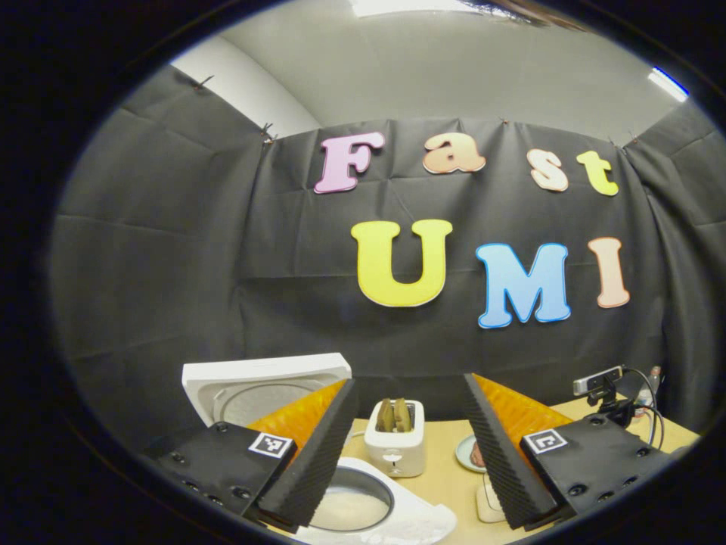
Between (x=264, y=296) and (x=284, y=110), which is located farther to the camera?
(x=284, y=110)

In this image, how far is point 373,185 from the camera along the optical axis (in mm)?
941

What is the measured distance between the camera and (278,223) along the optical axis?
0.991 meters

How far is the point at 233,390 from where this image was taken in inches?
10.06

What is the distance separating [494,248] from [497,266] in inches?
3.01

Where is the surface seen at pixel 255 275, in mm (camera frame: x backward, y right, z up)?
(-953, -455, -14)

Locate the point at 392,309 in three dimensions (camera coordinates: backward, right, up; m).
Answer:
(-0.831, 0.100, -0.149)

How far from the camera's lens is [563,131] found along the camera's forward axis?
702 millimetres

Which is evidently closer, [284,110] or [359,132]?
[359,132]

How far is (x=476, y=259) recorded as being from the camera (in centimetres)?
77.9

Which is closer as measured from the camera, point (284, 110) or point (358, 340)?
point (358, 340)

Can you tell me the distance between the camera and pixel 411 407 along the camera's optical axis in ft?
1.810

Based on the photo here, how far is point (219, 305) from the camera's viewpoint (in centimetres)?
83.6

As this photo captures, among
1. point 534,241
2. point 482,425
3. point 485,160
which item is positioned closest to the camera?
point 482,425

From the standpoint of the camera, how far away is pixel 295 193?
3.334 ft

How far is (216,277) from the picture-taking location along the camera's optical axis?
2.758 ft

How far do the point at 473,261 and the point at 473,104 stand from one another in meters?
2.150

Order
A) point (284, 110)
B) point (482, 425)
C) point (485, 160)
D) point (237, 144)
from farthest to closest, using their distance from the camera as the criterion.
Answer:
point (284, 110) > point (237, 144) > point (485, 160) > point (482, 425)

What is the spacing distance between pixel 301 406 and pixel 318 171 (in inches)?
43.53

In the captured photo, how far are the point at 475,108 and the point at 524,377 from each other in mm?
2609

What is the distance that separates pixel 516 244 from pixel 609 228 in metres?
0.507

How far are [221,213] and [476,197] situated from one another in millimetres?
1042

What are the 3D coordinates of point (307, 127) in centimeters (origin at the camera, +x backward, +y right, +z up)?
(-210.2, -67.0, 172.7)
